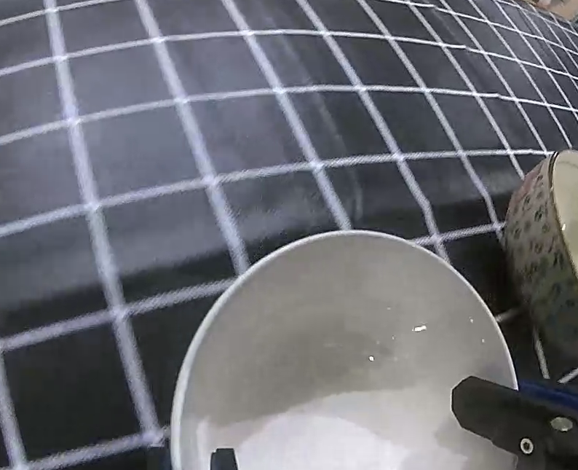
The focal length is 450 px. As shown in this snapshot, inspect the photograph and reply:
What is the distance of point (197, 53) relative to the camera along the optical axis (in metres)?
0.227

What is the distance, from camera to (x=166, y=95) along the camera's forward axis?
0.682ft

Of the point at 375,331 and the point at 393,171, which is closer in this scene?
the point at 375,331

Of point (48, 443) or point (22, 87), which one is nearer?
point (48, 443)

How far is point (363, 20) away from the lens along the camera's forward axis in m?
0.289

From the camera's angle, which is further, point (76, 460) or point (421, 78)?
point (421, 78)

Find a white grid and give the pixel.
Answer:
[52, 205]

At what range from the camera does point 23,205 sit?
0.163 metres

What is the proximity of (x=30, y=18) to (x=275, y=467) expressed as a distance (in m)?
0.267

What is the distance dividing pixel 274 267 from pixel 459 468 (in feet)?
0.341

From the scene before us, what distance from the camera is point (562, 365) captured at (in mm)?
228

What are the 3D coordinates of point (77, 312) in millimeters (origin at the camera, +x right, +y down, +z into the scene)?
(-80, 27, 153)

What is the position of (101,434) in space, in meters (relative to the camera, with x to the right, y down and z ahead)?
(-0.066, 0.071, 0.138)

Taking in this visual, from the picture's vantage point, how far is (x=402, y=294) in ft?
0.519

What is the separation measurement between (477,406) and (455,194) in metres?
0.130

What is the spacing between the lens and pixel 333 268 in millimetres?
147

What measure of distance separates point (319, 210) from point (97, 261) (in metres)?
0.101

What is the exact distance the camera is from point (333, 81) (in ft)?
0.813
